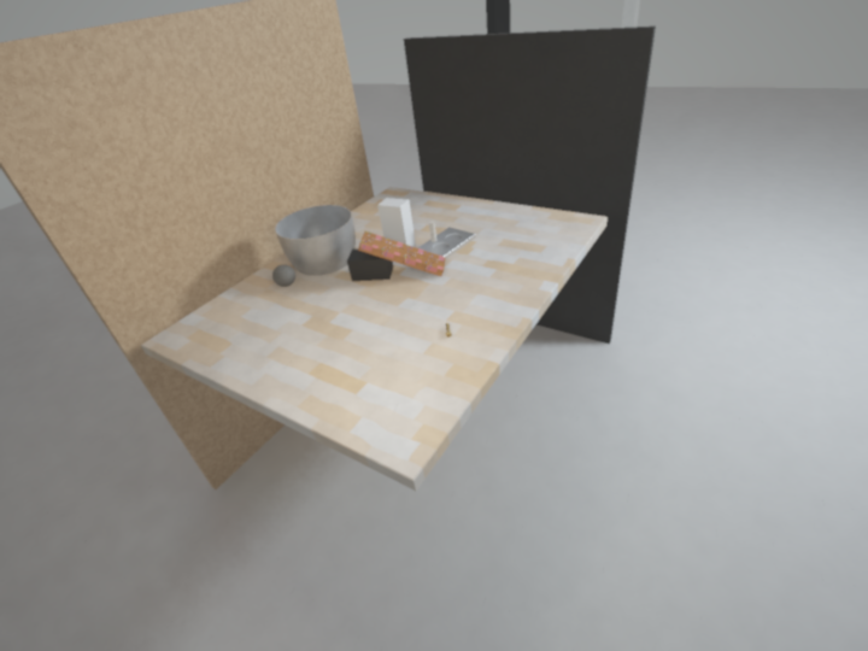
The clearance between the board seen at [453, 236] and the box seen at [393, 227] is 18 mm.
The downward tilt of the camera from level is 37°.
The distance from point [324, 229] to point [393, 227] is 227 mm.
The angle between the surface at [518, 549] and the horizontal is 0°.
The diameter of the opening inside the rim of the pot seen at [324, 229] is 196 mm.
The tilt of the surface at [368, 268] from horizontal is 90°.
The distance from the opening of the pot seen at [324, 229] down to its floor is 110 mm.
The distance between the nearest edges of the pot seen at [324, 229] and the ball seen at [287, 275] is 16 mm.
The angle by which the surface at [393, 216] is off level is 90°.
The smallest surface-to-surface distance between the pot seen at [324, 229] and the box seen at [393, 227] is 71 mm.
